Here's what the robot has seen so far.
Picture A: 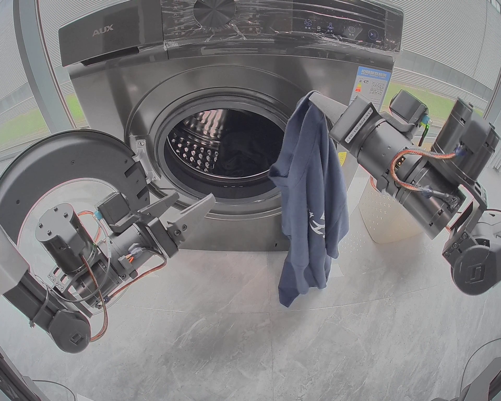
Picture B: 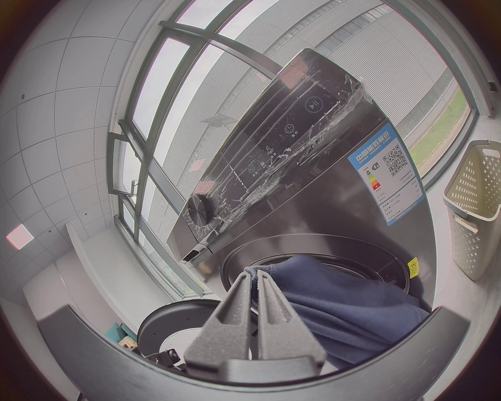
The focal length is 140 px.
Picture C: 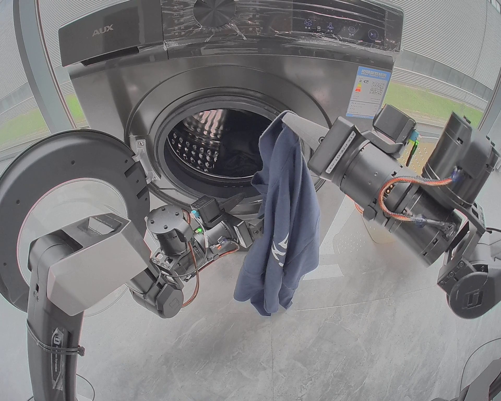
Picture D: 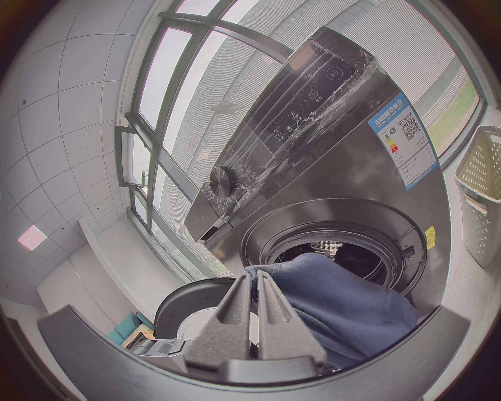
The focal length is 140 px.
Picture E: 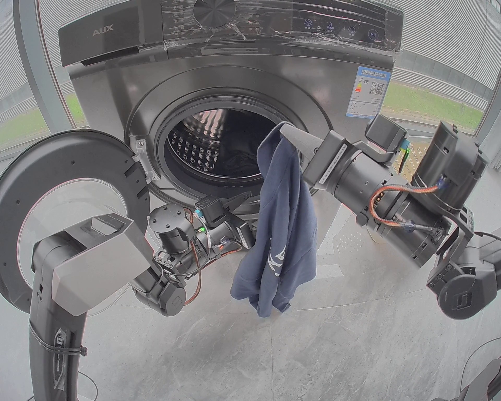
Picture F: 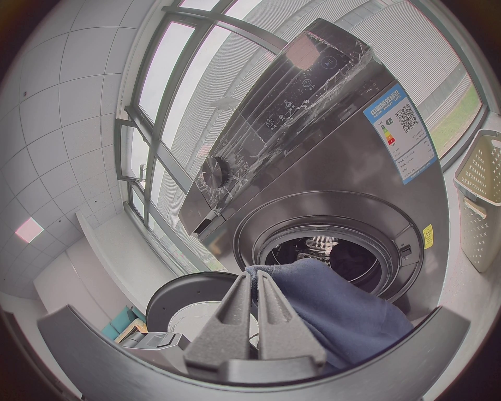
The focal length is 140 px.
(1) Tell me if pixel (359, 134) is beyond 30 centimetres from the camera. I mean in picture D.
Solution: Nope
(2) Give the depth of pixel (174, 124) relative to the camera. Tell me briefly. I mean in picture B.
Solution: Maybe 116.2 centimetres.
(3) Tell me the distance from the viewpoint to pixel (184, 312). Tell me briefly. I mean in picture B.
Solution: Roughly 28.8 centimetres.
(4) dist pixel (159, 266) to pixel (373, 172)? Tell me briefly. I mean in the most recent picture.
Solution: About 390.2 centimetres apart.
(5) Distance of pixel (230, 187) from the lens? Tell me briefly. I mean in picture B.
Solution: It's 19.9 centimetres away.
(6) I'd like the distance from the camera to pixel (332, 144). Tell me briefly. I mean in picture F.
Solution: Looks like 14.3 centimetres.
